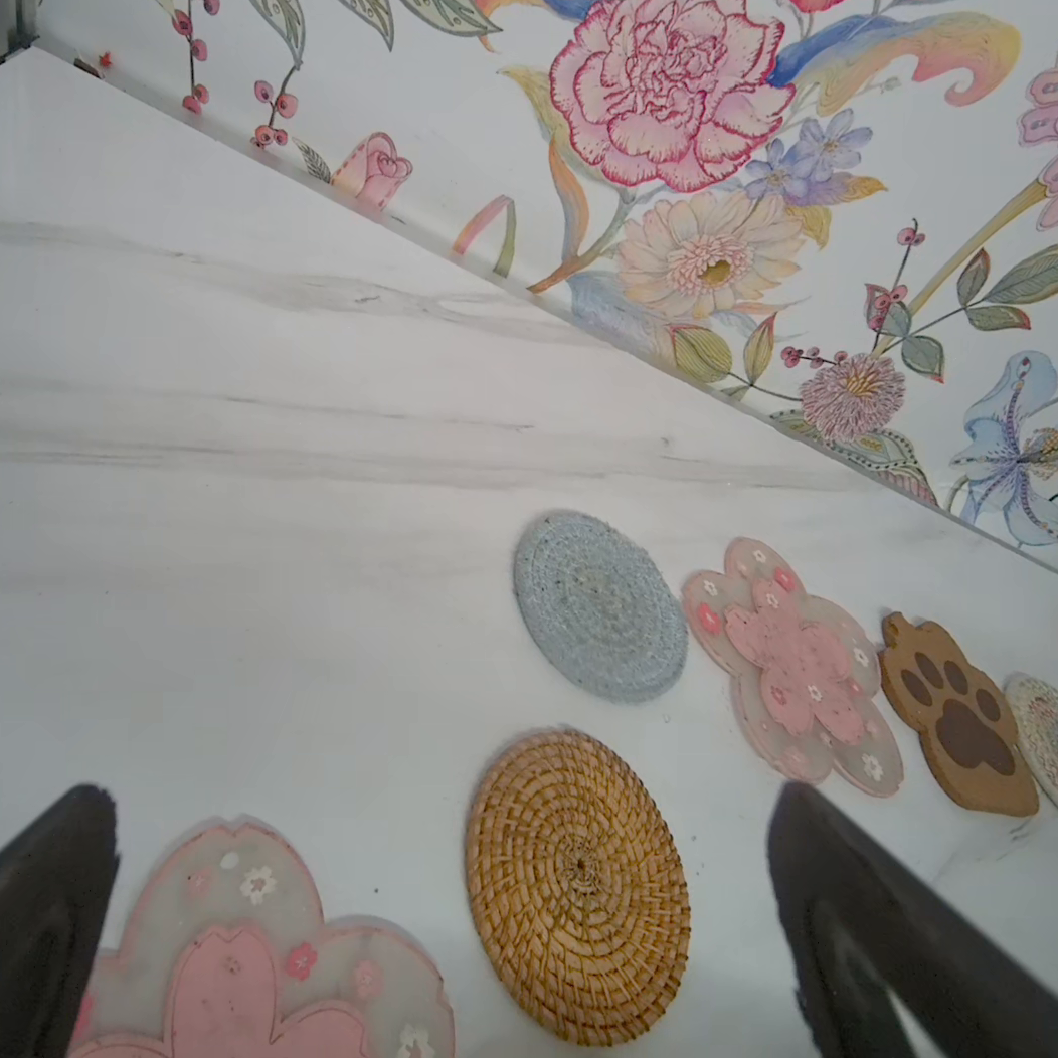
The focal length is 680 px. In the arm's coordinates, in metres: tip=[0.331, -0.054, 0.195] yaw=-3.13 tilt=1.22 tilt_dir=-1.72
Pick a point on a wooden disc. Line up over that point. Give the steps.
Wooden disc: pixel (576, 887)
Spot straight below the gripper: (214, 977)
Error right in the image ≈ 0.142 m
Error up in the image ≈ 0.032 m
Image right, in the arm's axes = (cos(yaw), sin(yaw)) = (cos(-3.13), sin(-3.13)) = (-1.000, -0.012)
Image up, in the arm's axes = (-sin(yaw), cos(yaw)) = (0.012, -1.000)
Move = error right * image right + error up * image up = 0.142 * (-1.000, -0.012) + 0.032 * (0.012, -1.000) = (-0.142, -0.034) m
Goal = tip + move = (0.331, -0.054) + (-0.142, -0.034) = (0.189, -0.088) m
Distance to move = sqrt((-0.142)^2 + (-0.034)^2) = 0.146 m
Lined up already (within 0.02 m)? 0.146 >= 0.02, so no
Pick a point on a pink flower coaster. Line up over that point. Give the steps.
Pink flower coaster: pixel (784, 640)
Spot straight below the gripper: (214, 977)
Error right in the image ≈ 0.317 m
Error up in the image ≈ 0.167 m
Image right, in the arm's axes = (cos(yaw), sin(yaw)) = (cos(-3.13), sin(-3.13)) = (-1.000, -0.012)
Image up, in the arm's axes = (-sin(yaw), cos(yaw)) = (0.012, -1.000)
Move = error right * image right + error up * image up = 0.317 * (-1.000, -0.012) + 0.167 * (0.012, -1.000) = (-0.315, -0.171) m
Goal = tip + move = (0.331, -0.054) + (-0.315, -0.171) = (0.016, -0.225) m
Distance to move = sqrt((-0.315)^2 + (-0.171)^2) = 0.358 m
Lined up already (within 0.02 m)? 0.358 >= 0.02, so no
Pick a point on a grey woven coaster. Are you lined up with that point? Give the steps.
Grey woven coaster: pixel (596, 601)
Spot straight below the gripper: (214, 977)
Error right in the image ≈ 0.174 m
Error up in the image ≈ 0.161 m
Image right, in the arm's axes = (cos(yaw), sin(yaw)) = (cos(-3.13), sin(-3.13)) = (-1.000, -0.012)
Image up, in the arm's axes = (-sin(yaw), cos(yaw)) = (0.012, -1.000)
Move = error right * image right + error up * image up = 0.174 * (-1.000, -0.012) + 0.161 * (0.012, -1.000) = (-0.172, -0.163) m
Goal = tip + move = (0.331, -0.054) + (-0.172, -0.163) = (0.159, -0.217) m
Distance to move = sqrt((-0.172)^2 + (-0.163)^2) = 0.237 m
Lined up (within 0.02 m)? 0.237 >= 0.02, so no
